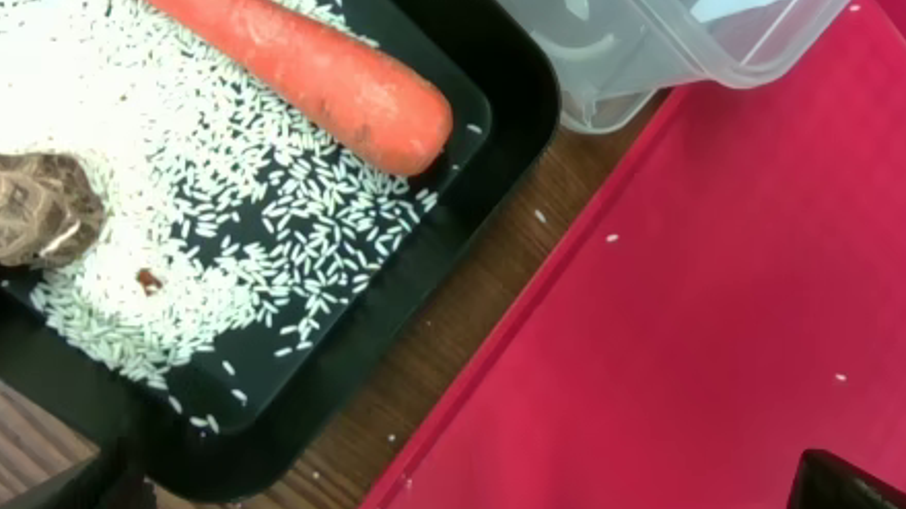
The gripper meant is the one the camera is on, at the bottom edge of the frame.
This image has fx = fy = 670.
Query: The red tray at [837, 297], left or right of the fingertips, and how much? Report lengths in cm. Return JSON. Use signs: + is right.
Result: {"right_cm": 18.5}
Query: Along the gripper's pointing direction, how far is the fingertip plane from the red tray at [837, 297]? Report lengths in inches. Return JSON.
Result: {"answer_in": 8.6}
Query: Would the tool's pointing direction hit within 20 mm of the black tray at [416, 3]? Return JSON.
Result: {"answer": false}
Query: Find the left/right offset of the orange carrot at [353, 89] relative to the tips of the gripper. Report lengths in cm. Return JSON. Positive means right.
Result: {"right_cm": -3.8}
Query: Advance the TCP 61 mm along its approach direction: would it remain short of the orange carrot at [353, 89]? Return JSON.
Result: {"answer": true}
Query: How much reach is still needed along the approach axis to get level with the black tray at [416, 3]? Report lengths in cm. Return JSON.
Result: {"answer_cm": 19.2}
